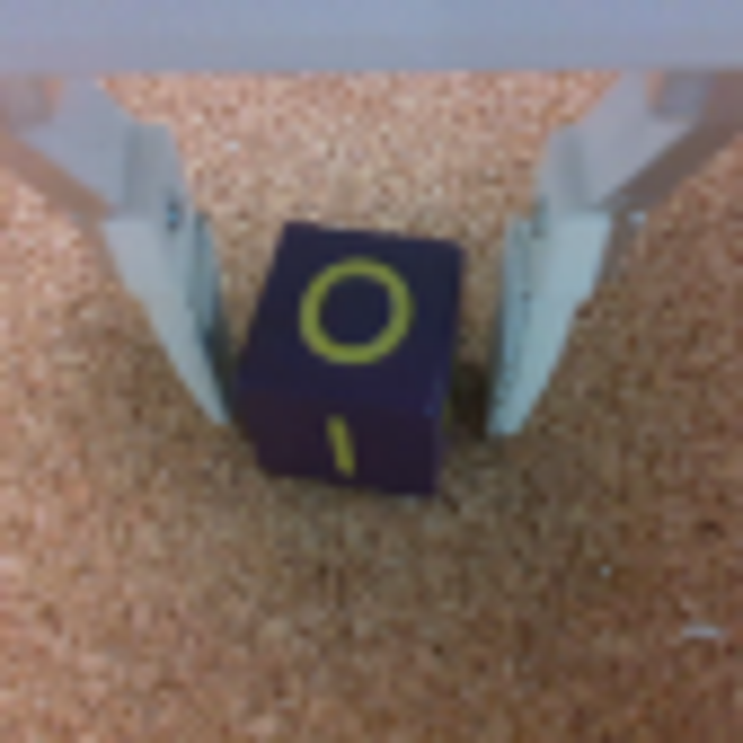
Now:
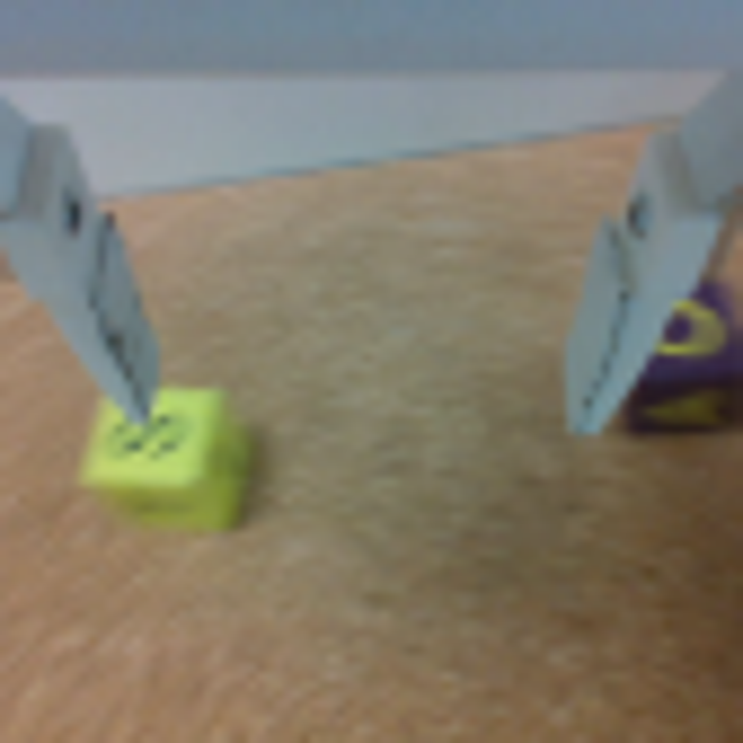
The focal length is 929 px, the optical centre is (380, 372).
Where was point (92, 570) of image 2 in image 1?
out of view
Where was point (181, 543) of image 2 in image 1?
out of view
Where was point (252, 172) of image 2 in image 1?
out of view
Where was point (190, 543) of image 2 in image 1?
out of view
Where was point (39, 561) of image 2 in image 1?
out of view
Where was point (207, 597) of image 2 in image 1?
out of view
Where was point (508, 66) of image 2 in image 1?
out of view
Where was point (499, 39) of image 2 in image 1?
out of view
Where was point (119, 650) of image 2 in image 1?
out of view
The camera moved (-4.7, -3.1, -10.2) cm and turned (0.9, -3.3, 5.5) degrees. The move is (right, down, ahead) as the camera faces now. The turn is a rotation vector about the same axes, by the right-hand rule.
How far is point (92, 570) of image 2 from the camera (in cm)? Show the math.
Match in image 1: out of view, so can't triangulate
Estimated depth: about 30.2 cm
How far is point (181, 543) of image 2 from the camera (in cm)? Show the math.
Match in image 1: out of view, so can't triangulate
Estimated depth: about 30.1 cm
